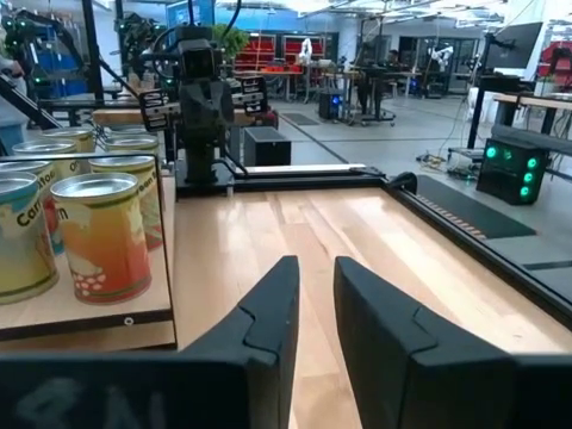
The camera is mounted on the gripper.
Operator: How far apart are pixel [329, 109] and pixel [200, 227] in real space, point to point?
A. 2.34 meters B. 5.08 meters C. 0.50 meters D. 1.08 meters
Robot: B.
Operator: From this vantage point, how far off is pixel [498, 137]?
A. 3.52 meters B. 12.78 meters C. 24.35 meters D. 6.71 meters
Robot: A.
Operator: Estimate depth: pixel [200, 227].
A. 0.85 meters B. 1.20 meters C. 0.60 meters
Robot: C.
Operator: the camera and pixel [329, 109] more than 3.5 meters apart?
A. No B. Yes
Robot: B.
Operator: I want to know how far pixel [509, 70] is from the camera.
A. 3.52 meters B. 1.82 meters
Robot: A.
Operator: I want to know how far pixel [228, 69] is from the camera.
A. 0.38 meters B. 0.63 meters
Robot: B.
